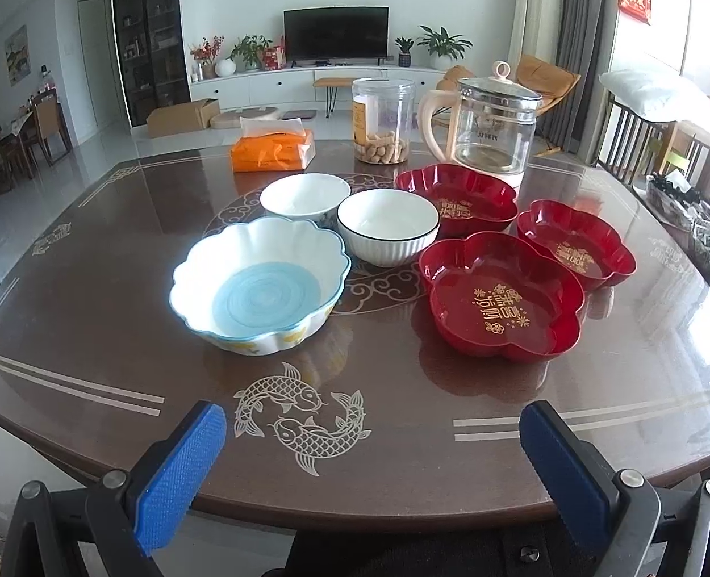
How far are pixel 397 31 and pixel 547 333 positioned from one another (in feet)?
9.693

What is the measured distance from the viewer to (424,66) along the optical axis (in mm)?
2487

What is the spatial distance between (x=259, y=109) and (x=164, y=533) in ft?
10.252

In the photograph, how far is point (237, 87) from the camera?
8.462ft

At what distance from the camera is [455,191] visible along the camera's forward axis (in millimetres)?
524

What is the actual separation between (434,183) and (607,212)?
0.356 meters

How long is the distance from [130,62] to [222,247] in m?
3.594

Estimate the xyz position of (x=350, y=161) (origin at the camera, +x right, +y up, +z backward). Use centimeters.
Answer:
(-1.0, 24.1, -63.6)

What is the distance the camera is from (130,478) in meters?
0.063

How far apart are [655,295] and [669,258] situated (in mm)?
157

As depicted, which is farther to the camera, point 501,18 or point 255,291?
point 501,18

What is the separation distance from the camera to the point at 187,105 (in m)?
2.421

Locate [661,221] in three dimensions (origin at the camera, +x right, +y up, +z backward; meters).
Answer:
(0.823, 0.193, -0.662)

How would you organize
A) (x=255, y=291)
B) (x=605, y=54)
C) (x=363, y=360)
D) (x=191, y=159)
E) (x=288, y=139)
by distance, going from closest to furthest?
(x=363, y=360), (x=255, y=291), (x=288, y=139), (x=191, y=159), (x=605, y=54)

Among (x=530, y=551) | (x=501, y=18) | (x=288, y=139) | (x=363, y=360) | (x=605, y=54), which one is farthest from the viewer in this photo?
(x=501, y=18)

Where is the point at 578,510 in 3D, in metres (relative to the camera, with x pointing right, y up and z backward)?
(0.055, -0.055, -0.061)

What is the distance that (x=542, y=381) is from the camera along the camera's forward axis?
284mm

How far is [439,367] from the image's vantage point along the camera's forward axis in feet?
0.989

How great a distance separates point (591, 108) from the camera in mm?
1884

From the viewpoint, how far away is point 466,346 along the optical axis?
0.287m

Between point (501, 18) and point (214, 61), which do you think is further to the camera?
point (214, 61)

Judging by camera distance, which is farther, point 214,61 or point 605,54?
point 214,61

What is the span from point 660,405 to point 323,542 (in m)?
0.358
